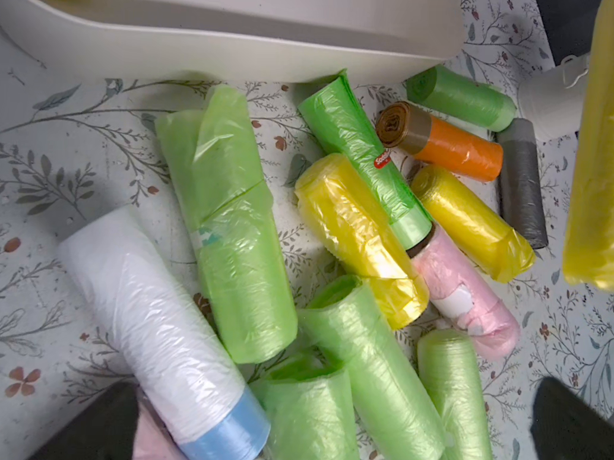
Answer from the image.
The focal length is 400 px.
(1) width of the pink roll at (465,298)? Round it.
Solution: It's about 5 centimeters across.
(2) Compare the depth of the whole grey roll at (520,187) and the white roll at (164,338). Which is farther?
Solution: That's the whole grey roll.
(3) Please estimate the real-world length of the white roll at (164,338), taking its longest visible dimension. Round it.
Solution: Roughly 12 centimeters.
